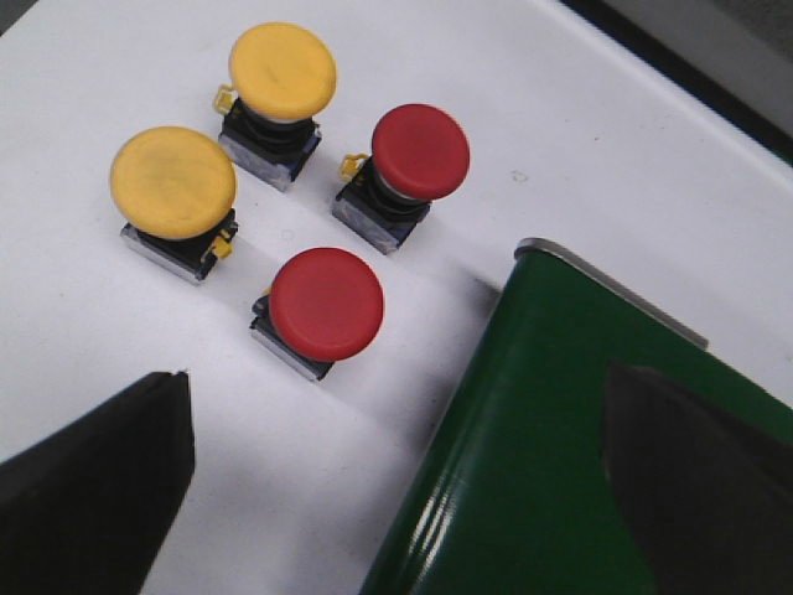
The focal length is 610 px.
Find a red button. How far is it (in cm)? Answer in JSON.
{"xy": [326, 296], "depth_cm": 19.8}
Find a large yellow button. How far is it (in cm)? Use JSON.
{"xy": [171, 176], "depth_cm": 19.5}
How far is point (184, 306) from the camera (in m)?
0.257
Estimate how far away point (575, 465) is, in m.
0.213
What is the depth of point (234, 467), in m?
0.246
